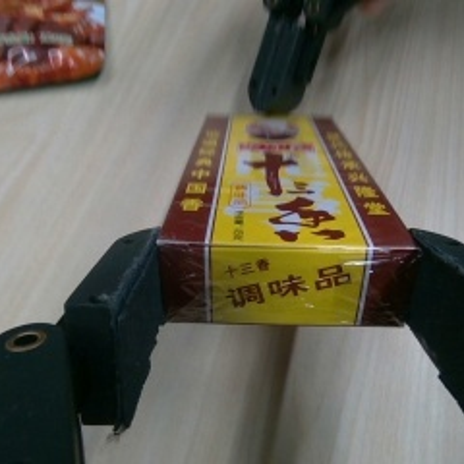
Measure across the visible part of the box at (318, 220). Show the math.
Real size ≈ 5.3 cm
Opposite edges: (167, 217), (401, 223)
Size in the image = √((401 − 167)² + (223 − 217)²) = 234 px
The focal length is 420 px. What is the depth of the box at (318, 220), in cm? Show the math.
Distance = focal length × real size / size in the image = 420 × 5.3 / 234 = 9.5 cm
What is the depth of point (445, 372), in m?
0.080
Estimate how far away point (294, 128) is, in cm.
17.3
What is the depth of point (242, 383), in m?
0.152
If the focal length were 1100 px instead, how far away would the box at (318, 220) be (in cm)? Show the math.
Distance = focal length × real size / size in the image = 1100 × 5.3 / 234 = 24.9 cm
